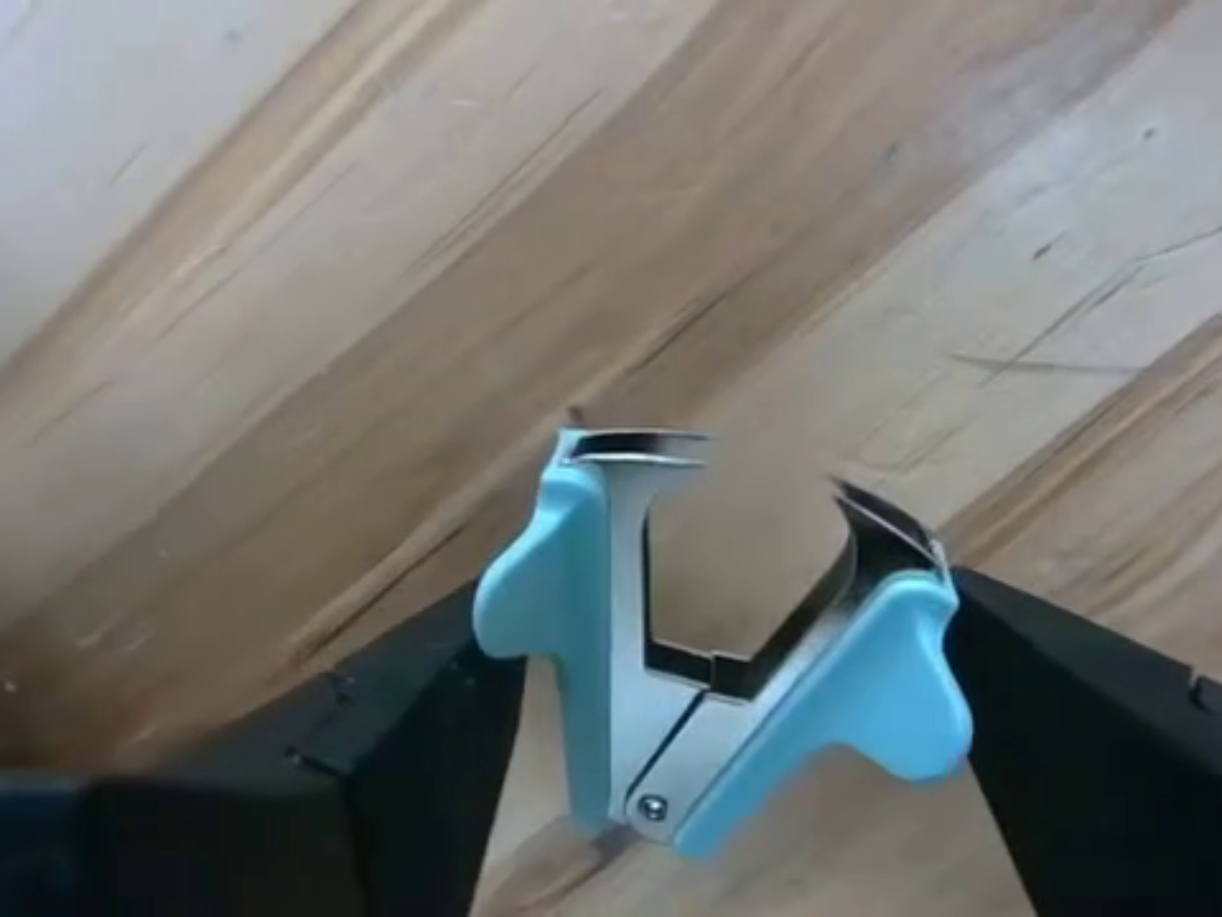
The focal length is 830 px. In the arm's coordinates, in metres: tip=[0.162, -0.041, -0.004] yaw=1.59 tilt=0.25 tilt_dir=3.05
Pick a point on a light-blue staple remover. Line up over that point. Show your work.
Light-blue staple remover: at (693, 727)
Where the gripper would land: (728, 608)
Gap right in the image ≈ -0.006 m
Gap up in the image ≈ -0.007 m
Image right, in the arm's axes = (cos(yaw), sin(yaw)) = (cos(1.59), sin(1.59)) = (-0.019, 1.000)
Image up, in the arm's axes = (-sin(yaw), cos(yaw)) = (-1.000, -0.019)
Move = gap right * image right + gap up * image up = -0.006 * (-0.019, 1.000) + (-0.007) * (-1.000, -0.019) = (0.007, -0.006) m
Target = tip + move = (0.162, -0.041) + (0.007, -0.006) = (0.169, -0.047) m
Length of the move = sqrt(0.007^2 + (-0.006)^2) = 0.009 m
Lined up to begin with (within 0.02 m)? 0.009 < 0.02, so yes
